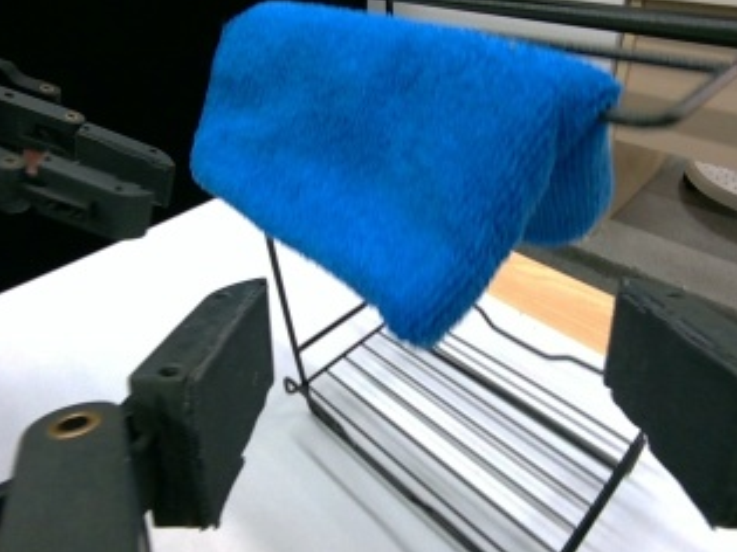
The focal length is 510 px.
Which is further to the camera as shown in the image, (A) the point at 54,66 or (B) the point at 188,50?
(B) the point at 188,50

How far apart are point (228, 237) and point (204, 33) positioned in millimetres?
1034

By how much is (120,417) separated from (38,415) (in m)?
0.42

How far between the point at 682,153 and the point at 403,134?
1367mm

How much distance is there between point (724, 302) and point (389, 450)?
1.28 meters

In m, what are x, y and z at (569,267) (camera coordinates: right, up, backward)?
(0.583, 0.024, -1.438)

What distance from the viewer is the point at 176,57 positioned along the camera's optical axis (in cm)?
135.5

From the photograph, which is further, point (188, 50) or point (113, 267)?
point (188, 50)

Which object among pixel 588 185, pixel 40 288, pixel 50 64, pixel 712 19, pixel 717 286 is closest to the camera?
pixel 588 185

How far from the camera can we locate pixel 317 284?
50.6 centimetres

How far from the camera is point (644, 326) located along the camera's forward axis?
8.9 cm

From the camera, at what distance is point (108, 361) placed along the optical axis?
44.5cm

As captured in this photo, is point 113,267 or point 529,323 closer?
point 529,323

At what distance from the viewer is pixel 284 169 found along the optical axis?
0.19m

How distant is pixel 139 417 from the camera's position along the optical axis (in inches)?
2.72

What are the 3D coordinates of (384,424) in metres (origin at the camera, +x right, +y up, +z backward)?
(0.013, -0.108, -0.370)

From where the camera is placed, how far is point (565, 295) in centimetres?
47.9

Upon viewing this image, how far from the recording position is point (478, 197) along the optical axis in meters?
0.13

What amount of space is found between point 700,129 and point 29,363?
4.558 feet

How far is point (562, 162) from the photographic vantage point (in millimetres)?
133

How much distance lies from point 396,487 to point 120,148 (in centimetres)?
25.4

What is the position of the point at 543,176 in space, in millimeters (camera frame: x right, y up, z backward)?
(44, 25, -124)

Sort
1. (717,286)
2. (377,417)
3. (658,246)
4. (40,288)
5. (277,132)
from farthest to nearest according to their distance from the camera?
1. (658,246)
2. (717,286)
3. (40,288)
4. (377,417)
5. (277,132)
